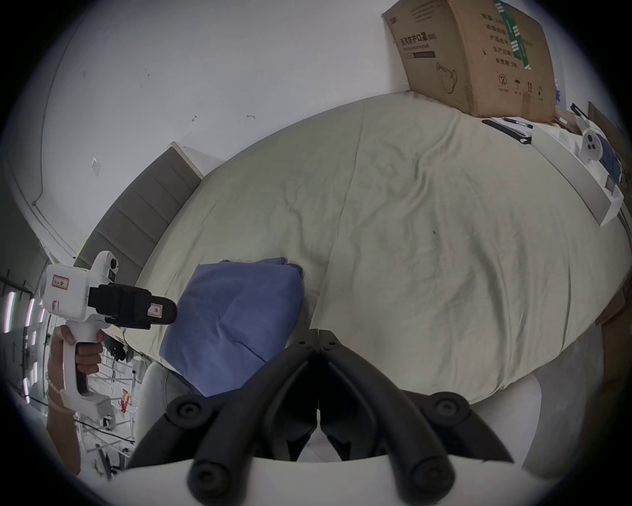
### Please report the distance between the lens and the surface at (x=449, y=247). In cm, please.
18.5 centimeters

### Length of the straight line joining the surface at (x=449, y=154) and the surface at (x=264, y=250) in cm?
40.1 centimeters

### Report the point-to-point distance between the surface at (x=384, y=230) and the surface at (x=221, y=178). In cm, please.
86.9 centimeters

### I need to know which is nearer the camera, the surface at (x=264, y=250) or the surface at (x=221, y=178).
The surface at (x=264, y=250)

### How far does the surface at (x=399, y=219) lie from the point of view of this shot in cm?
23.7 centimeters

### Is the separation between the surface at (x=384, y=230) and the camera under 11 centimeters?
Nope

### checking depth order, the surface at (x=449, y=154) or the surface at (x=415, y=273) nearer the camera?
The surface at (x=415, y=273)

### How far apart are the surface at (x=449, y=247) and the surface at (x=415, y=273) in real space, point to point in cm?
5.6 centimeters

